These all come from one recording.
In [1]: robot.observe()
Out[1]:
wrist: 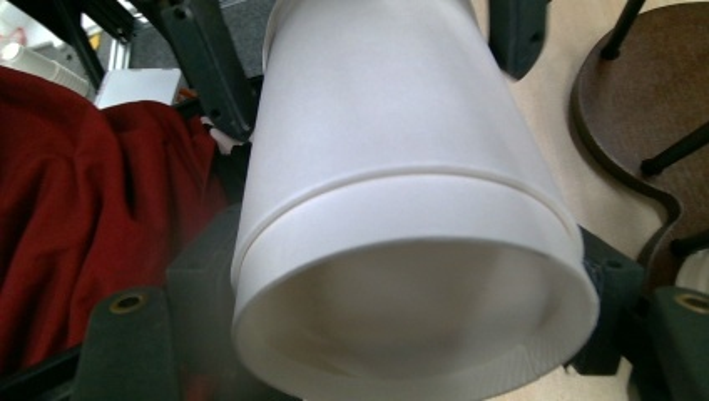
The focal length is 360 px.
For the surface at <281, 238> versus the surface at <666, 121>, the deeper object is the surface at <666, 121>.
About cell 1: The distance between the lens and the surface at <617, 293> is 7 cm.
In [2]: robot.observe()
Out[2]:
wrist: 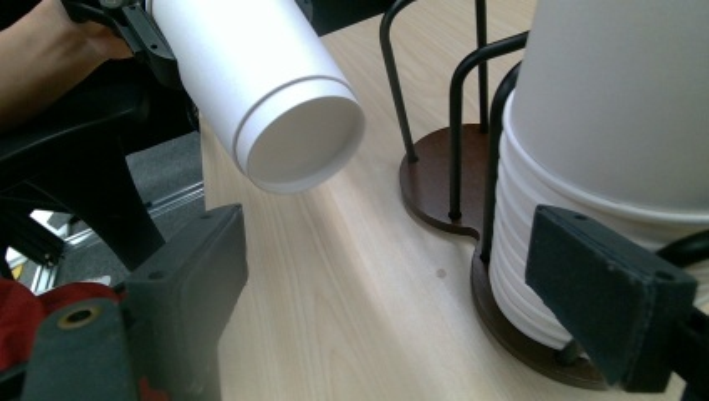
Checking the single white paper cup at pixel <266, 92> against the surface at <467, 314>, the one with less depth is the single white paper cup at pixel <266, 92>.
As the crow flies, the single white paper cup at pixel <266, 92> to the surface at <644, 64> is 12 cm.
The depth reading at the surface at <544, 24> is 10 cm.
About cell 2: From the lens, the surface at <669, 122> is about 8 cm away.
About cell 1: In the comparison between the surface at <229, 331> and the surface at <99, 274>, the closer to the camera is the surface at <229, 331>.
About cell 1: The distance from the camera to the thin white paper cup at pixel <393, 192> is 5 cm.
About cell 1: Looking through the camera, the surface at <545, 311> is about 7 cm away.
